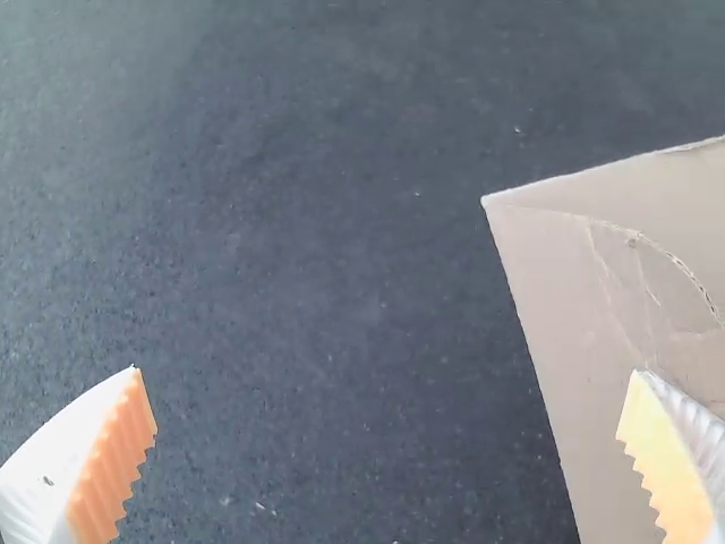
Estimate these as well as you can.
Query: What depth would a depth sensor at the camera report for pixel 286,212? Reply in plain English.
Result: Pixel 286,212 has a depth from the camera of 13.1 in.
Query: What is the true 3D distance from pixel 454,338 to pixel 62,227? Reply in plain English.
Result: Between pixel 454,338 and pixel 62,227, the distance is 9.6 in.
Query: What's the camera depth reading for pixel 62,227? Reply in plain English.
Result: The camera is separated from pixel 62,227 by 13.3 in.
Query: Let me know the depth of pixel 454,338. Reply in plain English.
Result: Pixel 454,338 lies at roughly 11.7 in from the camera.
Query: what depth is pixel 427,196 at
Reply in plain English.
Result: The camera sees pixel 427,196 at a depth of 13.1 in.
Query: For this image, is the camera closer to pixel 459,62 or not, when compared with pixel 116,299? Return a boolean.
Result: False
